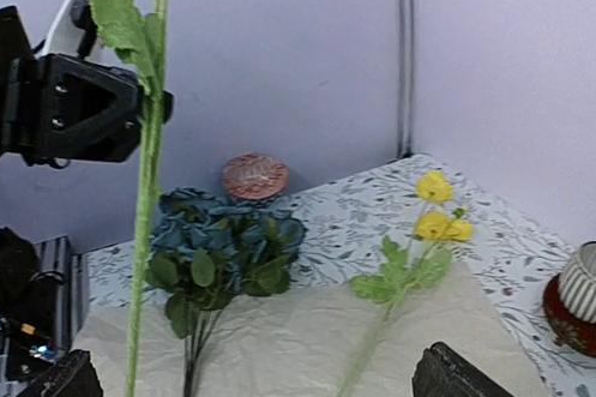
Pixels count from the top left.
Which one is closer up, the stem near x=359, y=365 or the red patterned plate near x=252, y=178?

The stem is nearer the lens.

gripper aperture needed for the red patterned plate near x=252, y=178?

The red patterned plate near x=252, y=178: about 117 millimeters.

